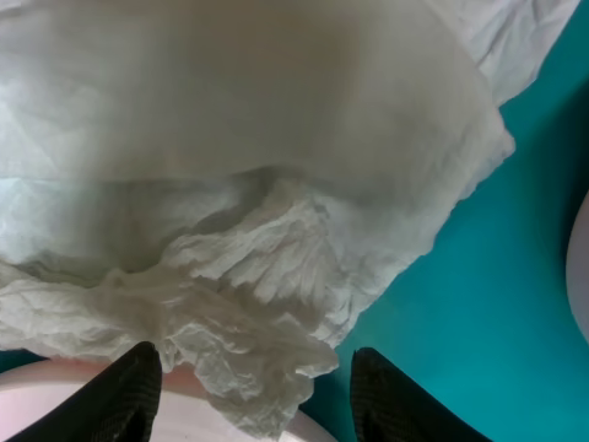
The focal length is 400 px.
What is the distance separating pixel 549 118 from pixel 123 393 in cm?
11.1

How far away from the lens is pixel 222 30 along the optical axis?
0.075 m

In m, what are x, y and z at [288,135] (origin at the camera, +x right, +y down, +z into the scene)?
(-0.001, -0.018, 0.083)

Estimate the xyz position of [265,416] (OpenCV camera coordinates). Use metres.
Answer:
(-0.007, 0.047, 0.096)

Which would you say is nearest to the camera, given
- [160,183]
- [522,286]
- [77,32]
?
[77,32]

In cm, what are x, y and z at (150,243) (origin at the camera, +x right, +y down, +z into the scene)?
(-3.8, 0.6, 10.1)

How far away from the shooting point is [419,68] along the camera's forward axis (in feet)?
0.243

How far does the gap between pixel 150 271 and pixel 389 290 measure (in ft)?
0.222

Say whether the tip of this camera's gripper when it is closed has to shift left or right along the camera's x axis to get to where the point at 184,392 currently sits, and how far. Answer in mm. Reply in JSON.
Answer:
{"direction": "left", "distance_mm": 18}

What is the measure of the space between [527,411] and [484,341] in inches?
1.41

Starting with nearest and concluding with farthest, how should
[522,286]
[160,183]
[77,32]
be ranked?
[77,32] → [160,183] → [522,286]

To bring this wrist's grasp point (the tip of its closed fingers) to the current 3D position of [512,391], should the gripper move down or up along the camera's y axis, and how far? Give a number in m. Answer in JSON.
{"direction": "down", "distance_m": 0.022}

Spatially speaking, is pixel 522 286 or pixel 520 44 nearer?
pixel 520 44

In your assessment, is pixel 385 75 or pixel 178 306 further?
pixel 178 306

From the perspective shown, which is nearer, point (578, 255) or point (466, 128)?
point (466, 128)

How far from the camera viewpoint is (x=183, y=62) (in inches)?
2.96

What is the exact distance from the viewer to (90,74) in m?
0.074

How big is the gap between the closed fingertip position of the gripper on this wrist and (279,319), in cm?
1.5

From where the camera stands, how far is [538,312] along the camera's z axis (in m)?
0.124

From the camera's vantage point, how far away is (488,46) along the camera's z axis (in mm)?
79

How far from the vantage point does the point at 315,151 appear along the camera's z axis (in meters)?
0.085

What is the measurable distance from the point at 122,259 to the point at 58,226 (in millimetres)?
18

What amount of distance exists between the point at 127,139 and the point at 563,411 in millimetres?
161

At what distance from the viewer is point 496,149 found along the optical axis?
0.270 ft

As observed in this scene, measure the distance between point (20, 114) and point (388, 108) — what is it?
0.075 m

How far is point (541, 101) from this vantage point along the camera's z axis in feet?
0.325

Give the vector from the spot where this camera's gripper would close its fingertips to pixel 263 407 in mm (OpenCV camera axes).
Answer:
(2, 11, 1)
